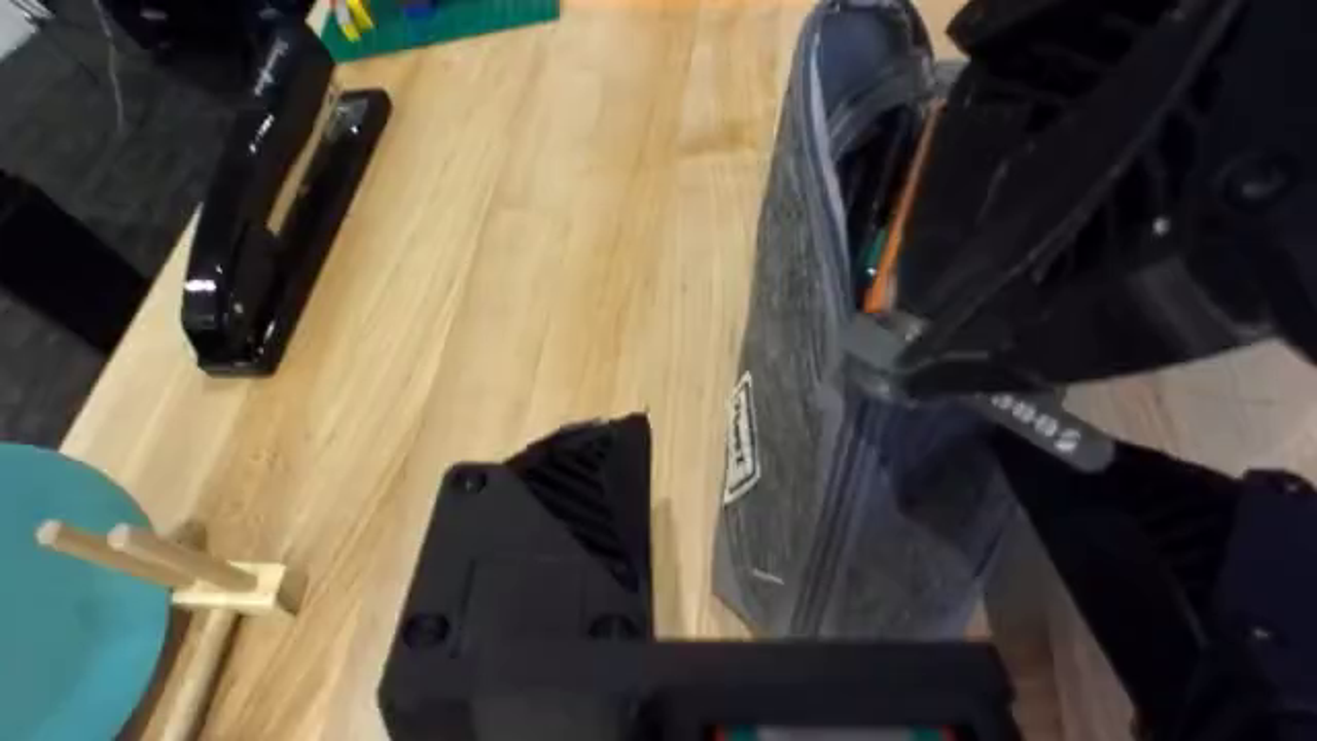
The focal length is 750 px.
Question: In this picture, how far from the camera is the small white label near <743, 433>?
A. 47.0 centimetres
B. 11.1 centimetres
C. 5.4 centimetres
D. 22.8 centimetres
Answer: D

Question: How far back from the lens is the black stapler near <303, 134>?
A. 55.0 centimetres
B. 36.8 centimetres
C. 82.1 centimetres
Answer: B

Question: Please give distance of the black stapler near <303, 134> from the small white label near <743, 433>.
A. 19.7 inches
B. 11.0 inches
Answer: B

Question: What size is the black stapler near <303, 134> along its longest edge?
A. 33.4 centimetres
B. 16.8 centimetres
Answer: B

